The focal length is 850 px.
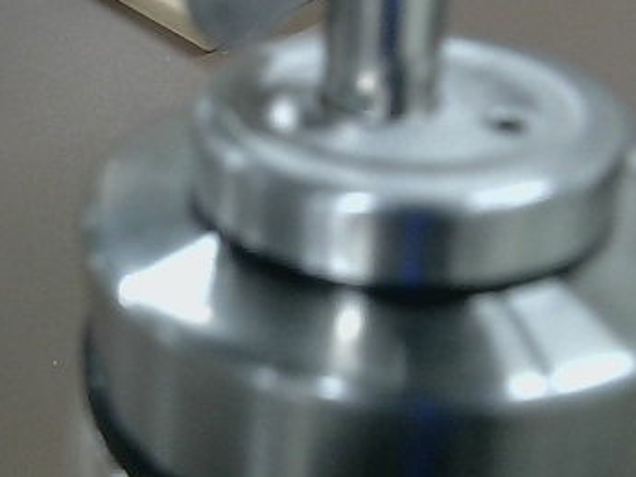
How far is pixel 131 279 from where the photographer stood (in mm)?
222

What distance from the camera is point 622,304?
261mm

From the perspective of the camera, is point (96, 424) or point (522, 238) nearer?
point (522, 238)

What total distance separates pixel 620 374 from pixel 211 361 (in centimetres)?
11.6

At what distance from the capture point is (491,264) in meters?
0.215

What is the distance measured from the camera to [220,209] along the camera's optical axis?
0.719 ft

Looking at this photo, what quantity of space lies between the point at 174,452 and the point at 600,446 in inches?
4.46

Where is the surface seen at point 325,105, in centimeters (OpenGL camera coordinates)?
(0.2, 3.6, -23.2)

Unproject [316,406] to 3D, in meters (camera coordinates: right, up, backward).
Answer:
(0.000, -0.037, -0.190)

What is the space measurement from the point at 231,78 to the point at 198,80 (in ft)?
0.612

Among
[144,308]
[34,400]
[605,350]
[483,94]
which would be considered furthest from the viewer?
[34,400]

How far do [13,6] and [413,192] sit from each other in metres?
0.387

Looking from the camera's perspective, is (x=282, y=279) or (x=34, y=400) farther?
(x=34, y=400)

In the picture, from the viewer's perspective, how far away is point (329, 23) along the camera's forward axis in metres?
0.209

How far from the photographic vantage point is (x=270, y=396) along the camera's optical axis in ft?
0.629

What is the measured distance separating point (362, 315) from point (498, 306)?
3.8 centimetres

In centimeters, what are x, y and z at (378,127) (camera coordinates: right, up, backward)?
(1.6, 2.8, -22.0)

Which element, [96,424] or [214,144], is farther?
[96,424]

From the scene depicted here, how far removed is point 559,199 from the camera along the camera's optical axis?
22.9 cm

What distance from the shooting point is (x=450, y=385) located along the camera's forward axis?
0.651 feet

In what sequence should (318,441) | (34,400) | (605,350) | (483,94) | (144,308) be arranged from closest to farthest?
(318,441) < (144,308) < (605,350) < (483,94) < (34,400)

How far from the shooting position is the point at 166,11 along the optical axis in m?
0.472
